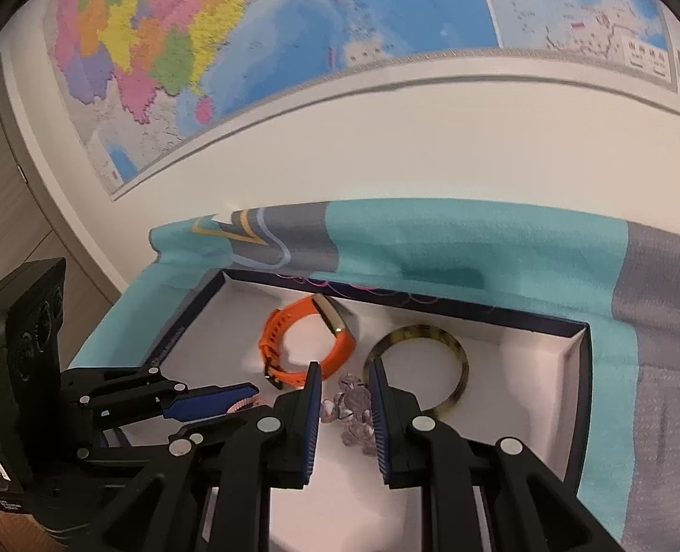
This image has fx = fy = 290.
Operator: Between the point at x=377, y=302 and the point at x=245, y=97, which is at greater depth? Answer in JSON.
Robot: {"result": "point at x=245, y=97"}
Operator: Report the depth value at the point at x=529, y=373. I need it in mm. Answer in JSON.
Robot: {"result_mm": 132}
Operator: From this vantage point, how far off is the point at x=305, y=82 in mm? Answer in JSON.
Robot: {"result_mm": 194}
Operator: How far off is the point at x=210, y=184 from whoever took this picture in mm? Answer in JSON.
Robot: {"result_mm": 336}
